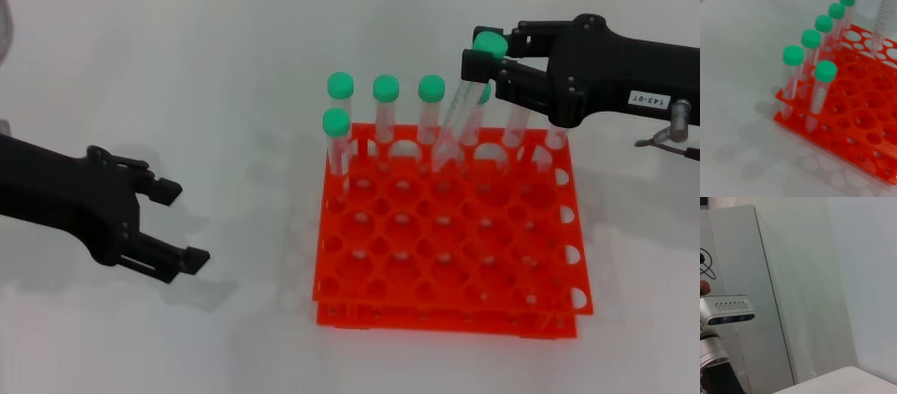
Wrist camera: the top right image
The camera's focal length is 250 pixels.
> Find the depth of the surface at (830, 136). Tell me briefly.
12.4 in from the camera.
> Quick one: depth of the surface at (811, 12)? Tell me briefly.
Estimated at 20.2 in.
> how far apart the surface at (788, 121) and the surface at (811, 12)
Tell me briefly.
approx 11.2 in
